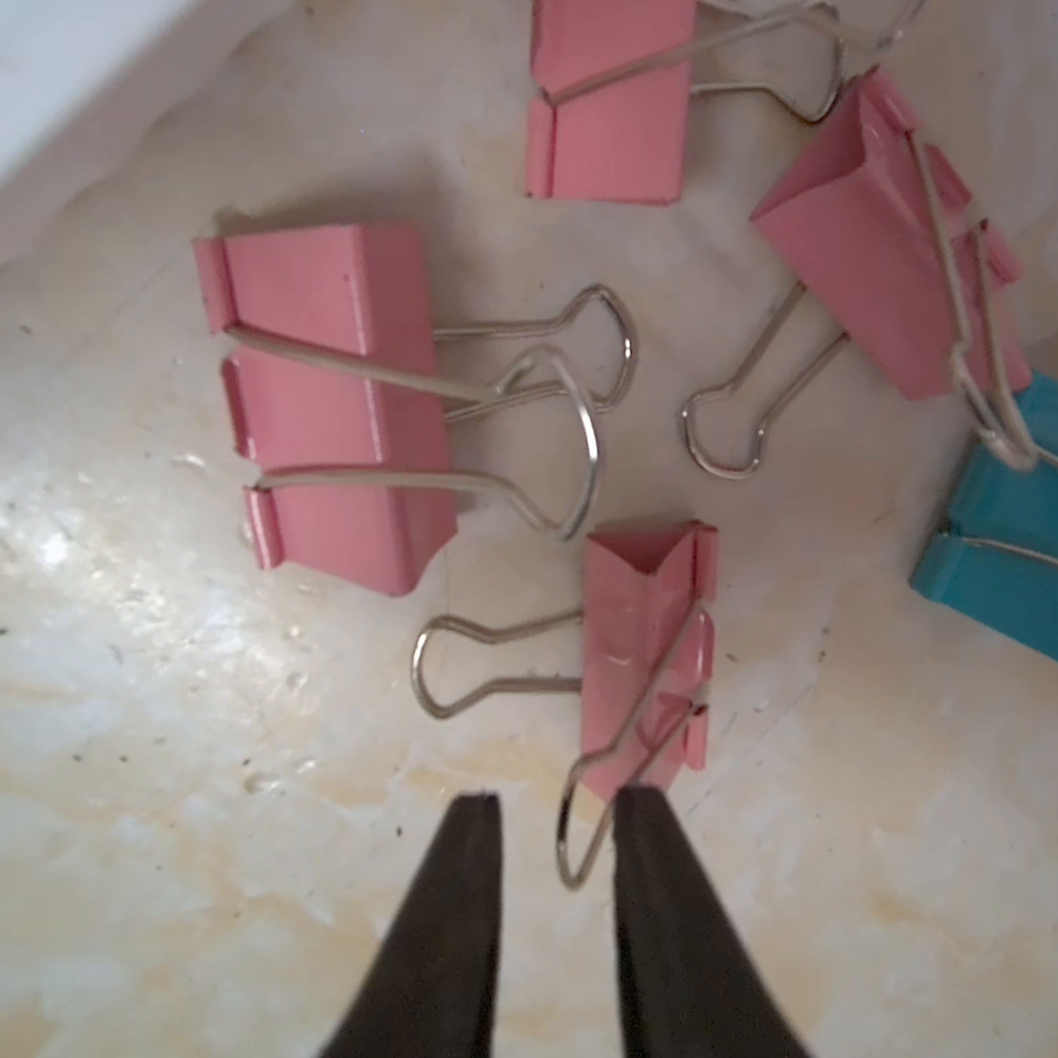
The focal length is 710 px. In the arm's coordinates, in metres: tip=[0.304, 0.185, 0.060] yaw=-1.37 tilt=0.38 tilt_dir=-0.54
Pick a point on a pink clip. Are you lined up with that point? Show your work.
Pink clip: pixel (642, 652)
Spot straight below the gripper: (487, 666)
Gap right in the image ≈ 0.025 m
Gap up in the image ≈ 0.010 m
Image right, in the arm's axes = (cos(yaw), sin(yaw)) = (cos(-1.37), sin(-1.37)) = (0.199, -0.980)
Image up, in the arm's axes = (-sin(yaw), cos(yaw)) = (0.980, 0.199)
Move = gap right * image right + gap up * image up = 0.025 * (0.199, -0.980) + 0.010 * (0.980, 0.199) = (0.015, -0.023) m
Target = tip + move = (0.304, 0.185) + (0.015, -0.023) = (0.319, 0.162) m
Length of the move = sqrt(0.015^2 + (-0.023)^2) = 0.027 m
Lined up (within 0.02 m)? 0.027 >= 0.02, so no
